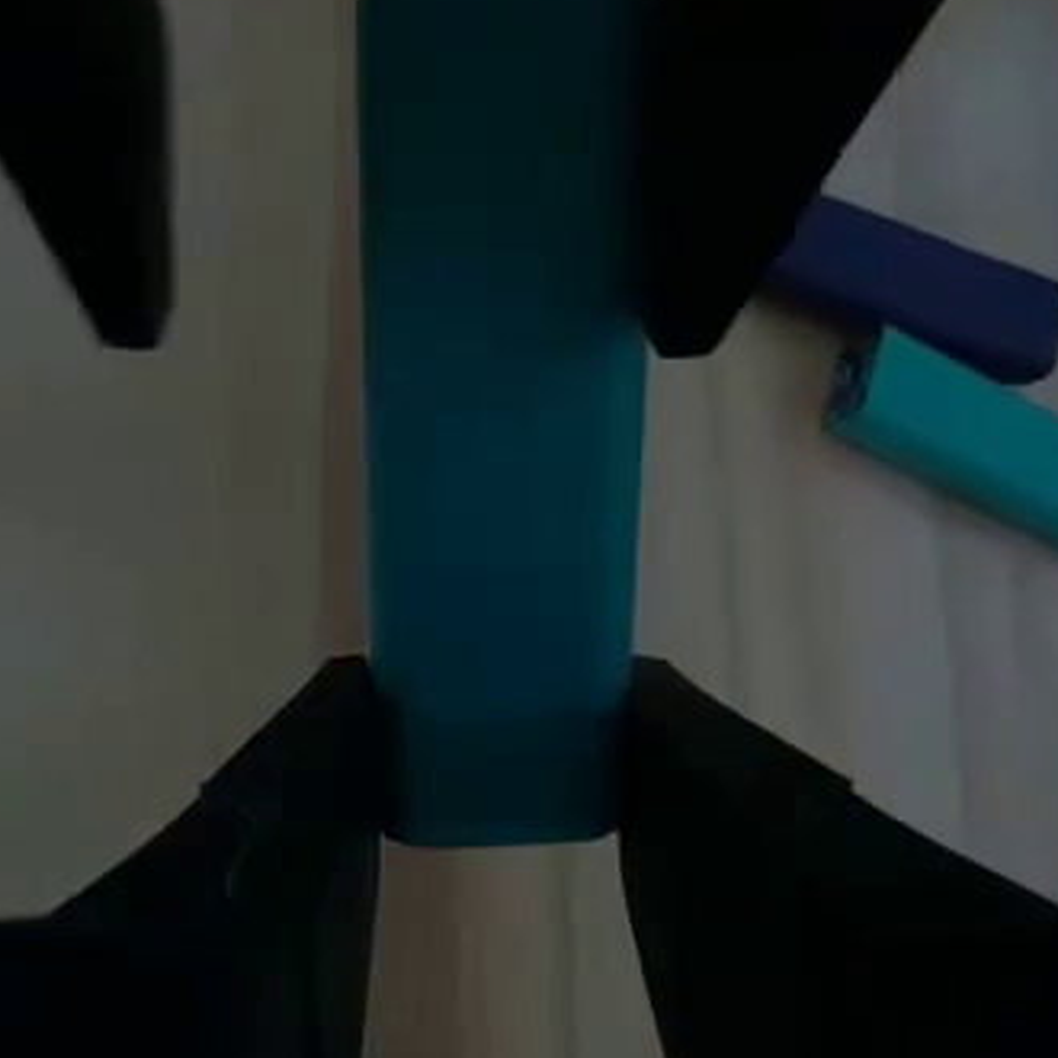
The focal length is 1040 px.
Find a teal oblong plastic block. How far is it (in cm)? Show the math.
Location: (915, 411)
Endpoints: (963, 499), (1016, 396)
Size in the image = √((1016 − 963)² + (499 − 396)²) = 116 px
Actual size ≈ 2.6 cm
Depth = focal length × actual size ÷ size in the image = 1040 × 2.6 ÷ 116 = 23.3 cm
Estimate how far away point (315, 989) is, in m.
0.07
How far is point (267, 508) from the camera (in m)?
0.20
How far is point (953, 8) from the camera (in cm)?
26.6
